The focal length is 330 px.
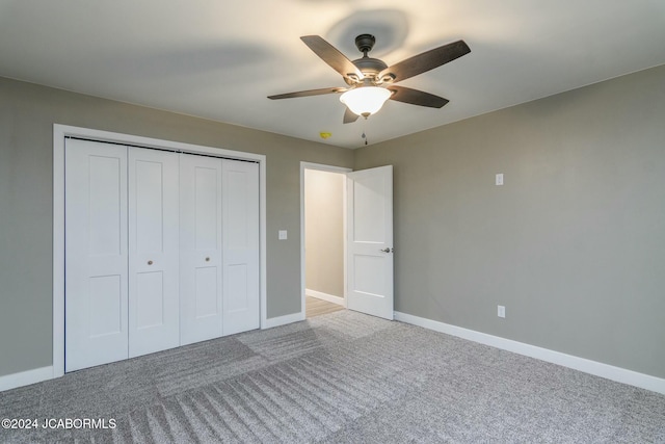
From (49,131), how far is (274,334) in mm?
2926

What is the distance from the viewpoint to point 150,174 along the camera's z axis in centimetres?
335

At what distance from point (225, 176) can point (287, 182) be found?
2.64ft

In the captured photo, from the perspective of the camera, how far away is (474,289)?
3660 mm

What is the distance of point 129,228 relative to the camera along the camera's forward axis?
10.6 ft

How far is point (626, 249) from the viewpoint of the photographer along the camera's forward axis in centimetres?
269

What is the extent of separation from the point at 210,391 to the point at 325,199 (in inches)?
144

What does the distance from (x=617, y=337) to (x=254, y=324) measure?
11.8ft

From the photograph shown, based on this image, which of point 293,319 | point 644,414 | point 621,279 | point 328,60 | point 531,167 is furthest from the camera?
point 293,319

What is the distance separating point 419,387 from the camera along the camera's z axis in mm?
2621

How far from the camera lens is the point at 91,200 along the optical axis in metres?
3.02

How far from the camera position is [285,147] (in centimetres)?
431

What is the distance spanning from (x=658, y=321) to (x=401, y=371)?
6.61 feet

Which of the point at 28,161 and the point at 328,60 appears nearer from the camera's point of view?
the point at 328,60

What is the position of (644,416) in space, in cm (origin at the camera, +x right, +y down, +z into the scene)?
(210, 131, 221)

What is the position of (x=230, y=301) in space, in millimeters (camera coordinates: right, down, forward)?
(-1212, 935, 3900)

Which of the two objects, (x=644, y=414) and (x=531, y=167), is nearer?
(x=644, y=414)

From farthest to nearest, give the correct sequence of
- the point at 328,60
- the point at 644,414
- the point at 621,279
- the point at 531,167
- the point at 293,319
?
1. the point at 293,319
2. the point at 531,167
3. the point at 621,279
4. the point at 644,414
5. the point at 328,60

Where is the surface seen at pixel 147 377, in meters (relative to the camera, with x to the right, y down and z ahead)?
(-1.58, 1.33, 2.81)

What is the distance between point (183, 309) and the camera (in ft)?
11.7

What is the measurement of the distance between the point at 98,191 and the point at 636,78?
185 inches

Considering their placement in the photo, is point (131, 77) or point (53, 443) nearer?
point (53, 443)

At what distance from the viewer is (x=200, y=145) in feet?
11.9
